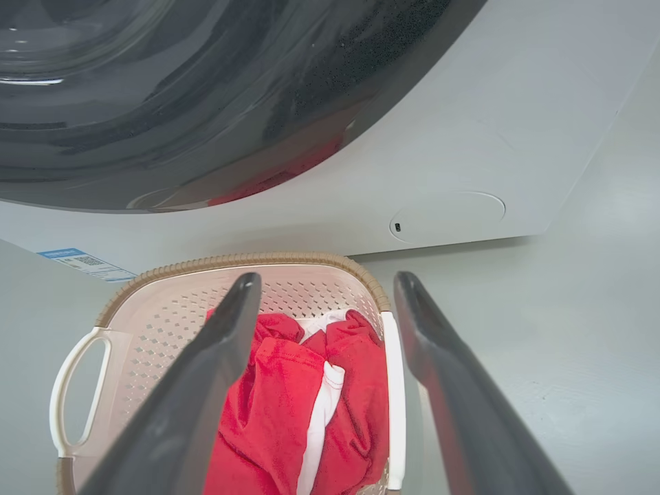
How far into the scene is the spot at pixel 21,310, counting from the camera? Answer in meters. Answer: Roughly 0.601 meters.
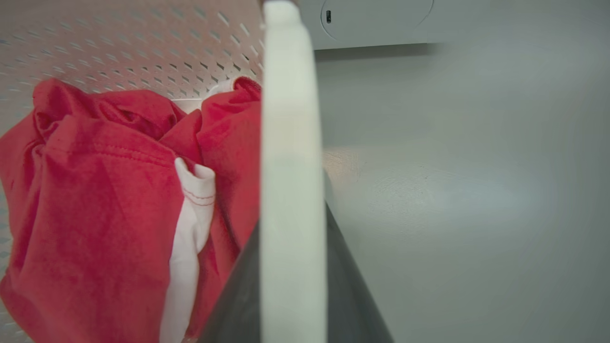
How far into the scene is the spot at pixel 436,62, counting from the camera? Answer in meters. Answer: Roughly 0.175 meters.
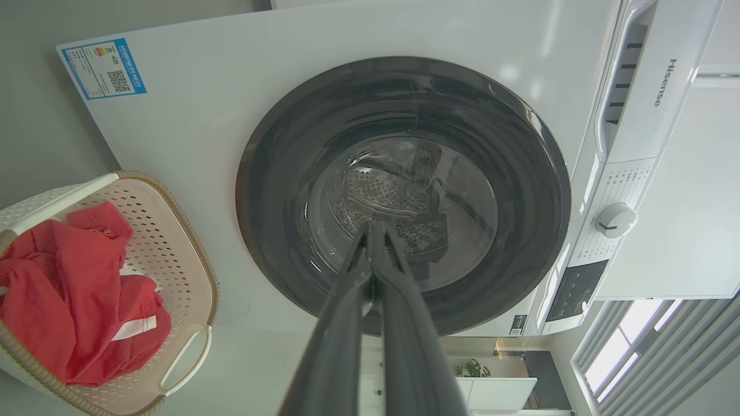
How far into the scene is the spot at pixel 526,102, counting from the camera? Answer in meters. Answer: Roughly 0.329 meters.
